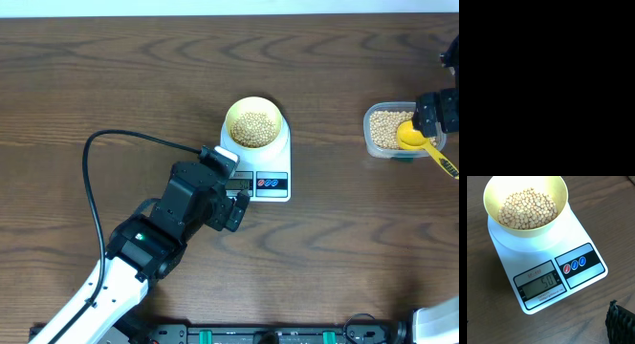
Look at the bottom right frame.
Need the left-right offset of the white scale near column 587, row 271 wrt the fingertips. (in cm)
right 8.1
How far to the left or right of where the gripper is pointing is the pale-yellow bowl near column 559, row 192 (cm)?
right 3.4
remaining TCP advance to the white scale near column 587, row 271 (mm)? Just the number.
140
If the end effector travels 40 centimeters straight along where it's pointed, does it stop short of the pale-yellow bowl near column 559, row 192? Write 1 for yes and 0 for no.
0
